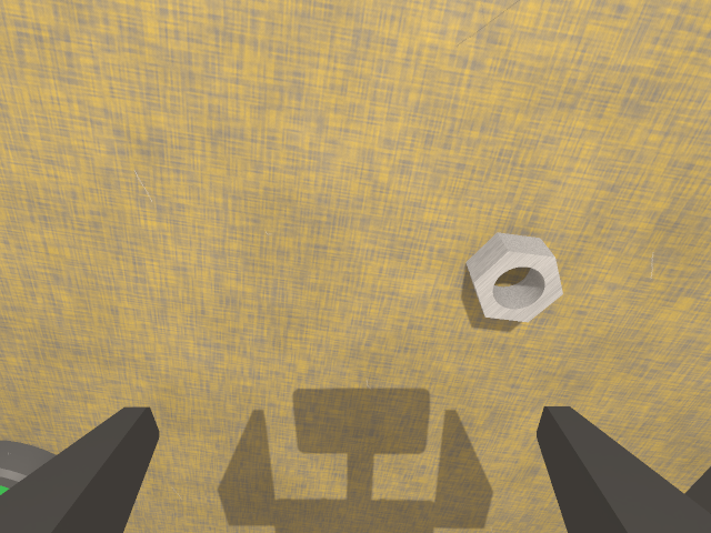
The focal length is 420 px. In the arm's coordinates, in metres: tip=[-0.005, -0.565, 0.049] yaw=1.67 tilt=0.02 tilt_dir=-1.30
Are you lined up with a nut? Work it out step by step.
Nut: pixel (522, 292)
Where the gripper would land: (357, 246)
Error right in the picture ≈ 0.073 m
Error up in the picture ≈ -0.018 m
Picture right, in the arm's axes = (cos(yaw), sin(yaw)) = (cos(1.67), sin(1.67)) = (-0.099, 0.995)
Picture up, in the arm's axes = (-sin(yaw), cos(yaw)) = (-0.995, -0.099)
Move = error right × picture right + error up × picture up = 0.073 × (-0.099, 0.995) + (-0.018) × (-0.995, -0.099) = (0.011, 0.074) m
Target = tip + move = (-0.005, -0.565) + (0.011, 0.074) = (0.006, -0.491) m
Length of the move = √(0.011² + 0.074²) = 0.075 m
Lined up (within 0.02 m)? 0.075 ≥ 0.02, so no
